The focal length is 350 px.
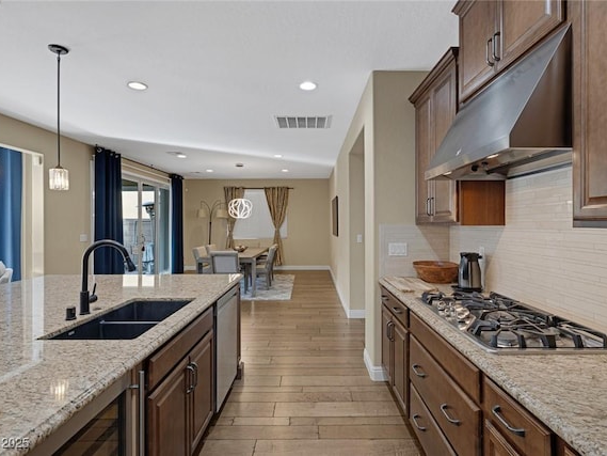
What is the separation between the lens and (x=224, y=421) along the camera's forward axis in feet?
7.84

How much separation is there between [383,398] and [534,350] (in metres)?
1.69

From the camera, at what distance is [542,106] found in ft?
4.02

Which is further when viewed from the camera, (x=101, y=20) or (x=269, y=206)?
(x=269, y=206)

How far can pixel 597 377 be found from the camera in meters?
1.03

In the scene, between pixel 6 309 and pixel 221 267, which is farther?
pixel 221 267

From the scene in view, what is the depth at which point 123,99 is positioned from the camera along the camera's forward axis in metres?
3.67

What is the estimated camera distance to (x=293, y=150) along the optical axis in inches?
238

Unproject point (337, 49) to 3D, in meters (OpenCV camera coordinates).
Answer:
(0.25, -1.32, 2.59)

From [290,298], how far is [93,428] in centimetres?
518

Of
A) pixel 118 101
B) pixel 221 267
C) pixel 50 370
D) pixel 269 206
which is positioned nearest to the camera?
pixel 50 370

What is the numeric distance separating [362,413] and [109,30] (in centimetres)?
313

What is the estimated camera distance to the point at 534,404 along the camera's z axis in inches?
35.9

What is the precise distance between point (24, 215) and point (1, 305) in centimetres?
381

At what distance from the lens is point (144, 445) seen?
51.6 inches

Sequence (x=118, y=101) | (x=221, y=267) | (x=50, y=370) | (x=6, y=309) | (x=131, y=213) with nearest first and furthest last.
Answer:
(x=50, y=370)
(x=6, y=309)
(x=118, y=101)
(x=221, y=267)
(x=131, y=213)

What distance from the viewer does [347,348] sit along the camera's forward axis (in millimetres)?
3698

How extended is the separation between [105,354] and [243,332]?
3.18m

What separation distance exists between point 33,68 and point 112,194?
3.57m

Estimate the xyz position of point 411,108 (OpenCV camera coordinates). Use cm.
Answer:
(92, -102, 299)

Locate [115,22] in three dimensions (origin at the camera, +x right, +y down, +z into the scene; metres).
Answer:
(-1.21, -1.32, 2.29)

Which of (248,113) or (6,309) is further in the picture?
(248,113)

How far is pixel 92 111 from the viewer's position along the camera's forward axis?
160 inches
